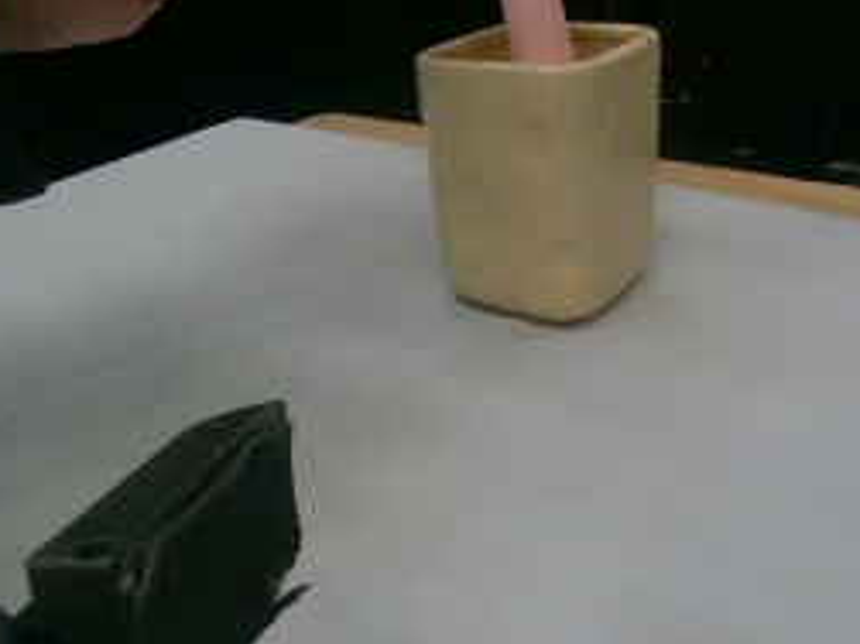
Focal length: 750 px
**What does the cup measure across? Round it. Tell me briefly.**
Close to 10 cm.

